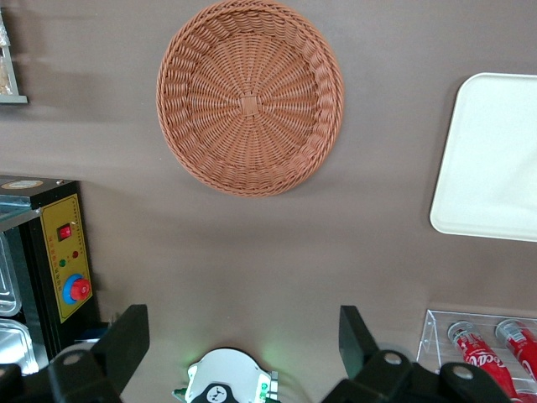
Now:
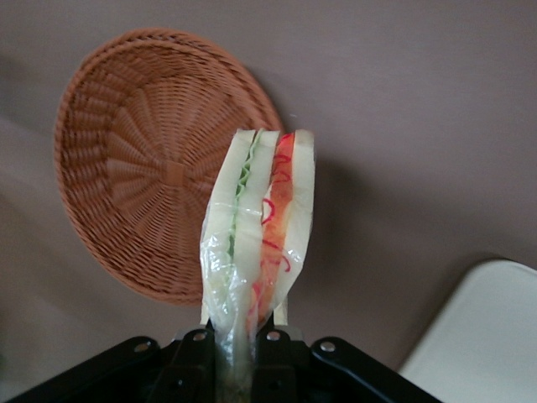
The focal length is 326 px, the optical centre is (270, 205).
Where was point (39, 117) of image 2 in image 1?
[125, 106]
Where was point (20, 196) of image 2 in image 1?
[122, 176]
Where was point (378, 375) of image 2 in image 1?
on the gripper
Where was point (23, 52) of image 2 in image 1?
[102, 60]
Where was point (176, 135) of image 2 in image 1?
[244, 76]
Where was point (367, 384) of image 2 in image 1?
on the gripper
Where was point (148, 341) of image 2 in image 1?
on the gripper
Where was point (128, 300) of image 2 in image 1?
[234, 219]
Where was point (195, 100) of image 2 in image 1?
[252, 45]
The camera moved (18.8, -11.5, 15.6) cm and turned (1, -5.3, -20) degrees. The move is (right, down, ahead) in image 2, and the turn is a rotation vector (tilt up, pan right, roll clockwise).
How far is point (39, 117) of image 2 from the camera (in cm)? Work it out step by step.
Match in image 1: (125, 106)
Lens distortion: small
Without the rotation = (125, 106) rotated by (-1, 5.3, 20) degrees = (199, 78)
Shift in x = 199 - 39 = 160 px
Pixels from centre = 199 - 270 = -71 px
Depth = (focal length * move right - pixels from centre * move ahead) / shift = (326 * 18.8 - (-71) * 15.6) / 160 = (6128.8 - (-1107.6)) / 160 = 7236.4 / 160 = 45.2 cm
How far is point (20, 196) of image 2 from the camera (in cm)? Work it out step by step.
Match in image 1: (122, 176)
Lens distortion: small
Without the rotation = (122, 176) rotated by (-1, 5.3, 20) degrees = (174, 141)
Shift in x = 174 - 20 = 154 px
Pixels from centre = 174 - 270 = -96 px
Depth = (focal length * move right - pixels from centre * move ahead) / shift = (326 * 18.8 - (-96) * 15.6) / 154 = (6128.8 - (-1497.6)) / 154 = 7626.4 / 154 = 49.5 cm
